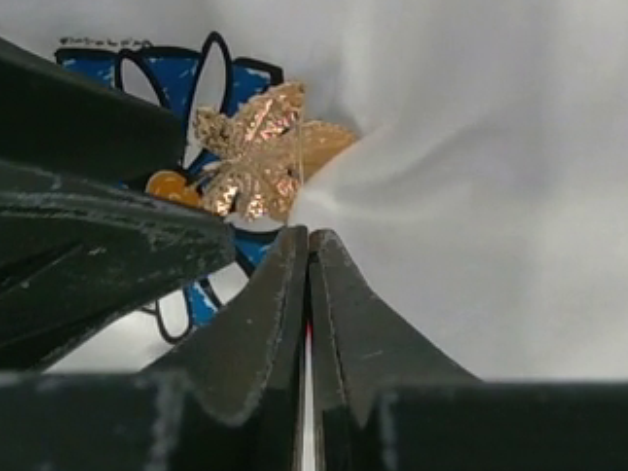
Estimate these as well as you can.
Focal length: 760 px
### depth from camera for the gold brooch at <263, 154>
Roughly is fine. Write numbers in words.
seven inches

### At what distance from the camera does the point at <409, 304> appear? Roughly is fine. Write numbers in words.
seven inches

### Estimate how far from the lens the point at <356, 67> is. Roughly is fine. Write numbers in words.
seven inches

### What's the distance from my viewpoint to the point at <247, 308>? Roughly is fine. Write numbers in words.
four inches

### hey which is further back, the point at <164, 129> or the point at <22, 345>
the point at <164, 129>

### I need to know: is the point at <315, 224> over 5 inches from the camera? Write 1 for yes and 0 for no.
1

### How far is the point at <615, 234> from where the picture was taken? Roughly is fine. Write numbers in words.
six inches

